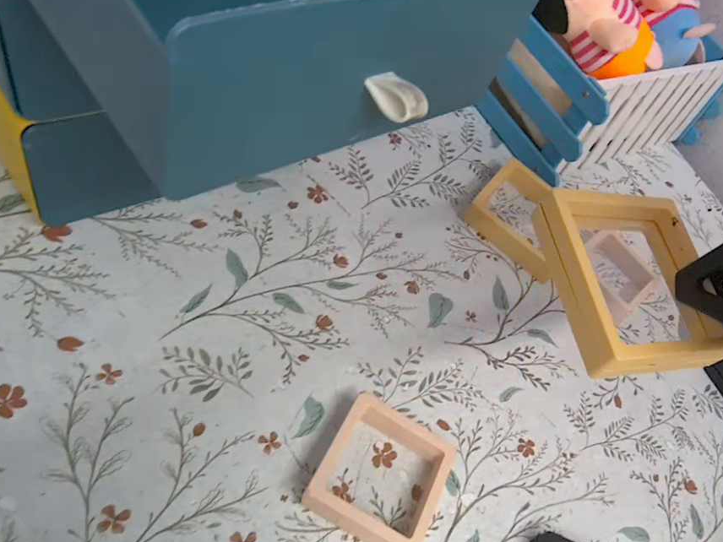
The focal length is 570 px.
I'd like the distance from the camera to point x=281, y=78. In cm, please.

20.7 cm

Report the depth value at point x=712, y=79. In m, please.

0.613 m

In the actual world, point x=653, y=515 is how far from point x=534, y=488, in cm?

10.1 cm

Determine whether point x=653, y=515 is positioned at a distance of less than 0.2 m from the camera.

Nope

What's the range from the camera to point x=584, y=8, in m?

0.530 m

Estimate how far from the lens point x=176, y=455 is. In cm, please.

30.9 cm

